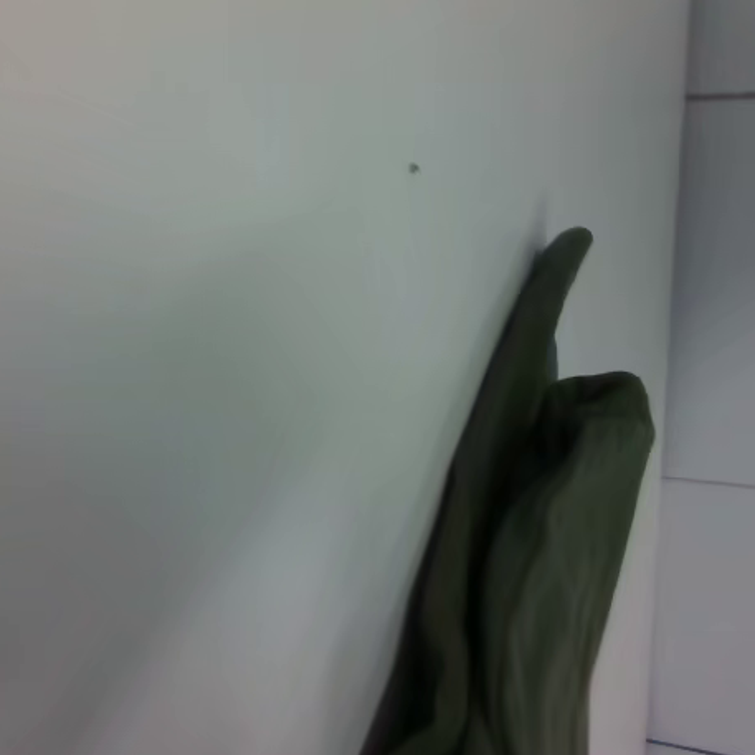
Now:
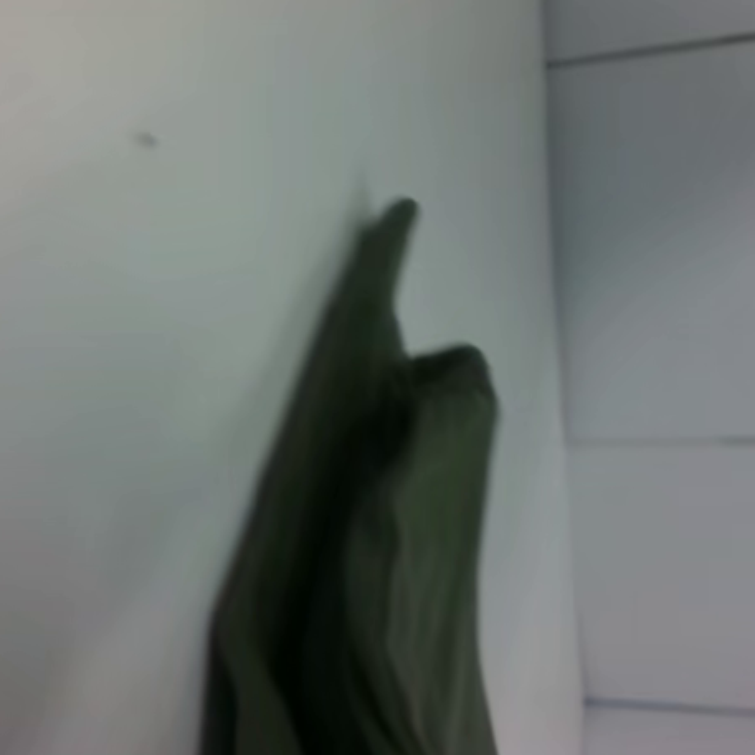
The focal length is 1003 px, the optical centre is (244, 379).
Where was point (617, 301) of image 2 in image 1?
[731, 340]
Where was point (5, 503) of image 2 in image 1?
[302, 470]
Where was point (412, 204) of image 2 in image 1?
[585, 234]
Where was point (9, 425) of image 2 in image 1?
[310, 406]
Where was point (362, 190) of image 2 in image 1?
[540, 218]
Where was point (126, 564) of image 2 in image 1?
[360, 534]
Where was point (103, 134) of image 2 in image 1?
[387, 165]
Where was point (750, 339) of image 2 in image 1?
out of view
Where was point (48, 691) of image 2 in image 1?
[308, 630]
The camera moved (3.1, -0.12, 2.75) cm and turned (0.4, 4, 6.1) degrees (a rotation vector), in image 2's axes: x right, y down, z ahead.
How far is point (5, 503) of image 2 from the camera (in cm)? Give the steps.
In image 1: (302, 470)
Lens distortion: small
With the camera's turn undone = (302, 470) rotated by (-0.4, -4, -6.1) degrees = (242, 474)
Disparity in x = 242 - 5 = 237 px
Pixels from centre = 242 - 244 = -2 px
Depth = (focal length * move right - pixels from centre * move ahead) / disparity = (1003 * 3.1 - (-2) * 2.75) / 237 = (3109.3 - (-5.5)) / 237 = 3114.8 / 237 = 13.1 cm
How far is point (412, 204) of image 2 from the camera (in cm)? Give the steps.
In image 1: (585, 234)
Lens distortion: small
With the camera's turn undone = (585, 234) rotated by (-0.4, -4, -6.1) degrees = (492, 213)
Disparity in x = 492 - 412 = 80 px
Pixels from centre = 492 - 244 = 248 px
Depth = (focal length * move right - pixels from centre * move ahead) / disparity = (1003 * 3.1 - 248 * 2.75) / 80 = (3109.3 - 682) / 80 = 2427.3 / 80 = 30.3 cm
